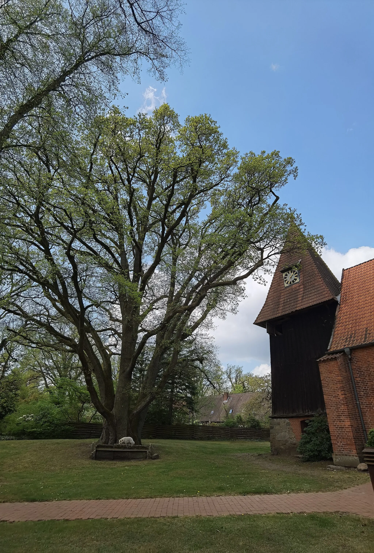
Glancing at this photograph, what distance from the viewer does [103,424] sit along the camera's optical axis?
530 inches

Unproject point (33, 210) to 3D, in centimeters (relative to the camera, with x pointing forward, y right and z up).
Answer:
(1011, -495, 212)

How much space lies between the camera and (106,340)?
16.3m

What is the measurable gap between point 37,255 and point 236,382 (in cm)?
4376

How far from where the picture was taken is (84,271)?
11.9 m

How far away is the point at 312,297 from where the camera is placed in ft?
50.0

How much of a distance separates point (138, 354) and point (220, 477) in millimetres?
5494

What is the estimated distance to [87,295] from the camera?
1346cm

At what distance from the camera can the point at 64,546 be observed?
4.22 metres

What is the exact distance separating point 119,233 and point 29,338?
18.5 feet

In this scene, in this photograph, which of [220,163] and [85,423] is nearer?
[220,163]

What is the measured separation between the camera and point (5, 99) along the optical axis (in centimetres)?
654

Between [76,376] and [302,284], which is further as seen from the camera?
[76,376]

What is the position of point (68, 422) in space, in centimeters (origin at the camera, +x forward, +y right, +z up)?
(1877, -709, -871)

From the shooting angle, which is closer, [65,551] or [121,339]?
[65,551]

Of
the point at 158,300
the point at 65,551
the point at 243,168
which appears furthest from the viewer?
the point at 158,300

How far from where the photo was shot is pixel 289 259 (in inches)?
735

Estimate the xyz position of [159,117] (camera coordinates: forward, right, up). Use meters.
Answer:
(12.66, -1.09, 6.43)

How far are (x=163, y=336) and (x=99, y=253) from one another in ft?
15.2

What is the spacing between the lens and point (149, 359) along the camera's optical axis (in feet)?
77.6

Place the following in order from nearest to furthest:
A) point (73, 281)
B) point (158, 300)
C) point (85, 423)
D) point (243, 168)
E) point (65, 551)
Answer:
point (65, 551)
point (73, 281)
point (243, 168)
point (158, 300)
point (85, 423)

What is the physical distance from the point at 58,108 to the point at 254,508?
9.50 m

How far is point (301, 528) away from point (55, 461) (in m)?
9.36
